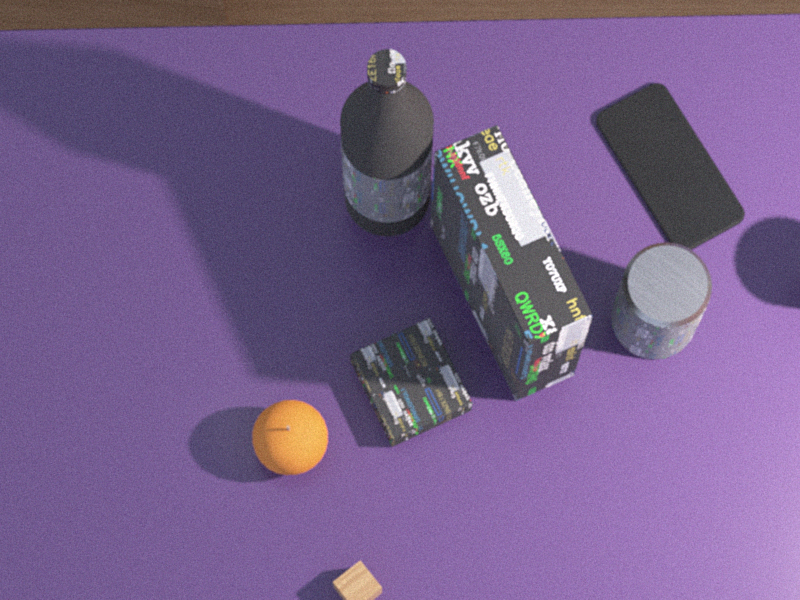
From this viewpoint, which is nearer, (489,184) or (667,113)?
(489,184)

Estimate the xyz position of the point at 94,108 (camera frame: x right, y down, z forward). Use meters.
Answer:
(-0.274, -0.172, 2.040)

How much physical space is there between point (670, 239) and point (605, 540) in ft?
0.90

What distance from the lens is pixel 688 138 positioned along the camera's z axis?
2.02 metres

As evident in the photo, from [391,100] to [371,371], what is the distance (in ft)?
0.94

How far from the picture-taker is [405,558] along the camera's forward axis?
192.7cm

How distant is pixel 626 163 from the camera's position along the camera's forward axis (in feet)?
6.62

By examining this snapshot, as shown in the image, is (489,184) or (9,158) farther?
(9,158)

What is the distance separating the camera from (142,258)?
2.00m

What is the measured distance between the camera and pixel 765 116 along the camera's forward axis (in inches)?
80.32

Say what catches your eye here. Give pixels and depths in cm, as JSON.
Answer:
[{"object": "box", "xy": [507, 263], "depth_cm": 180.1}, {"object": "bottle", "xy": [387, 149], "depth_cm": 181.4}]

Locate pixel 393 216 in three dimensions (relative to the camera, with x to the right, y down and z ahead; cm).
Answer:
(-0.6, -7.2, 195.5)

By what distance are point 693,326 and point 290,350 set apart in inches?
13.76

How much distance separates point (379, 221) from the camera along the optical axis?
6.457 feet

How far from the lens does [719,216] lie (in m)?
2.00

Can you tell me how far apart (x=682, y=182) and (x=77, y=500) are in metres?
0.60

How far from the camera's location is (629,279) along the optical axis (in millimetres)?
1882
